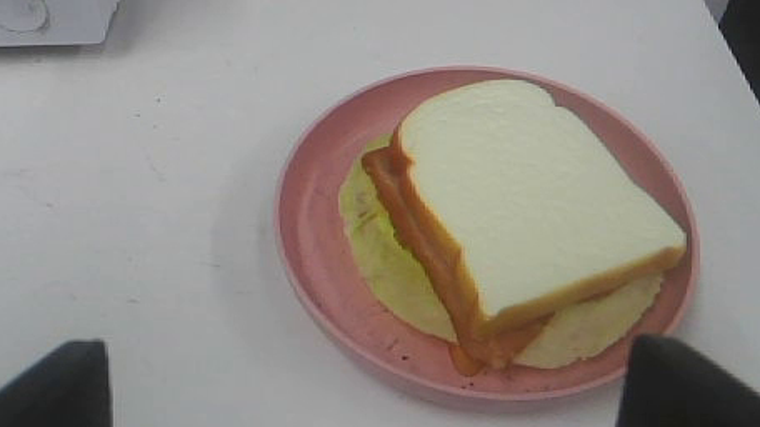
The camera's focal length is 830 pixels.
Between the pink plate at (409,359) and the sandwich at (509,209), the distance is 3 inches.
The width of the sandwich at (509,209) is 6 inches.
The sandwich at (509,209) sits 15 inches from the camera.
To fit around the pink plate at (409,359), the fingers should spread 8 inches.
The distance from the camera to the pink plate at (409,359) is 15 inches.
